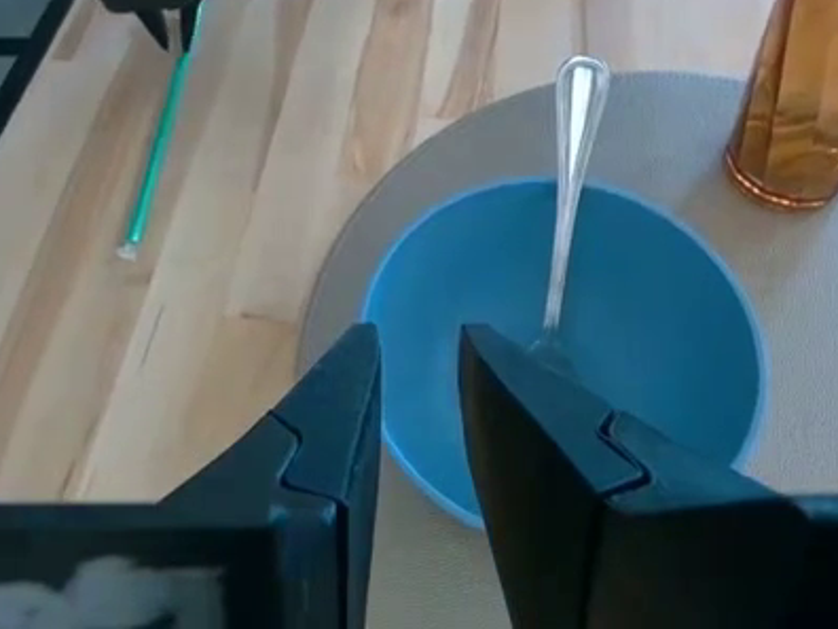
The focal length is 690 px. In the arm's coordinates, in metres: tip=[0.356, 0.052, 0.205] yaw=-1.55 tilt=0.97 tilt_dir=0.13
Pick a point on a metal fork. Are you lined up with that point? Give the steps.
Metal fork: at (566, 185)
Where the gripper would land if it went straight down: (475, 579)
Error right in the image ≈ 0.053 m
Error up in the image ≈ 0.139 m
Image right, in the arm's axes = (cos(yaw), sin(yaw)) = (cos(-1.55), sin(-1.55)) = (0.021, -1.000)
Image up, in the arm's axes = (-sin(yaw), cos(yaw)) = (1.000, 0.021)
Move = error right * image right + error up * image up = 0.053 * (0.021, -1.000) + 0.139 * (1.000, 0.021) = (0.140, -0.050) m
Goal = tip + move = (0.356, 0.052) + (0.140, -0.050) = (0.496, 0.002) m
Distance to move = sqrt(0.140^2 + (-0.050)^2) = 0.149 m
Lined up (within 0.02 m)? 0.149 >= 0.02, so no
